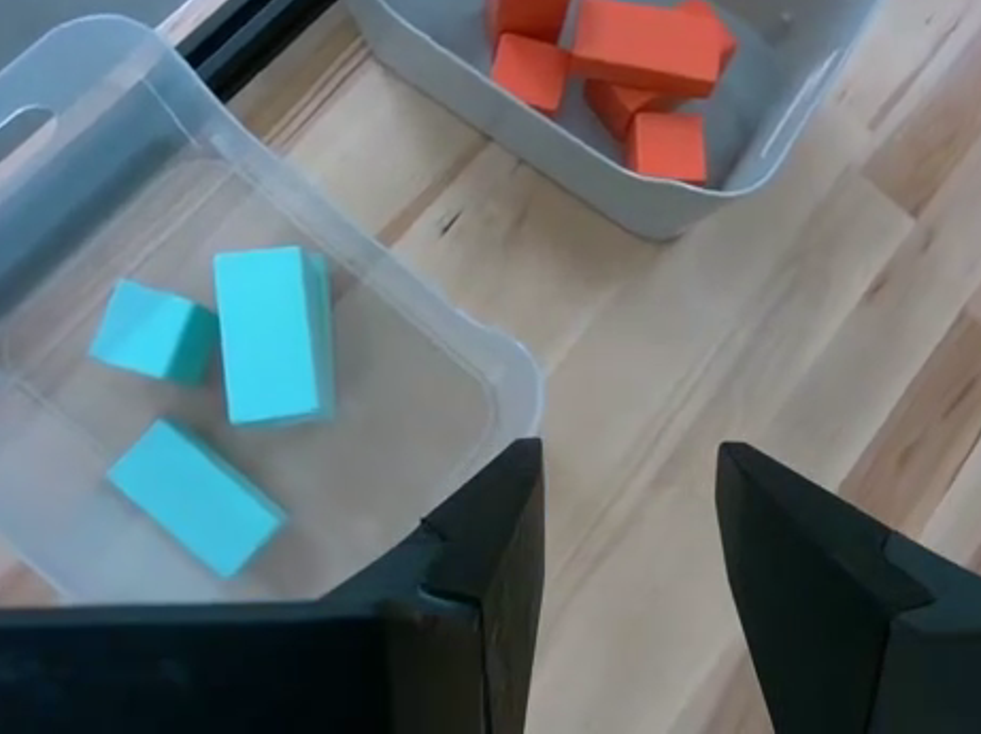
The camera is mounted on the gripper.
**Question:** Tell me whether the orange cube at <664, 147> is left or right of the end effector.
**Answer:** right

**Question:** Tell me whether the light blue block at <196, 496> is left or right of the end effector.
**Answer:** left

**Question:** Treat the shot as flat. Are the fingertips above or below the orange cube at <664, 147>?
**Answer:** below

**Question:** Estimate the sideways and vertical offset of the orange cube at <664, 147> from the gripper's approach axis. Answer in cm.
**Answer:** 2.2 to the right, 3.9 up

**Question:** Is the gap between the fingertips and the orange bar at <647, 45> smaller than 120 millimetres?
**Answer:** no

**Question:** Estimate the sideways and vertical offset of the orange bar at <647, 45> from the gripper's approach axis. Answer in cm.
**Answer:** 1.3 to the right, 7.9 up

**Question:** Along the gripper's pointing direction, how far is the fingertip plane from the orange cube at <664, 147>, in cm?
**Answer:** 20.6

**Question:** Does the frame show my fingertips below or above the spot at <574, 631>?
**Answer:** above

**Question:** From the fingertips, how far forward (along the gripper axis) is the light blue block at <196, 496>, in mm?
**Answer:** 125

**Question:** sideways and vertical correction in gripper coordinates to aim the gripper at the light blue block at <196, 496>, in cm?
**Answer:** 15.6 to the left, 8.1 down

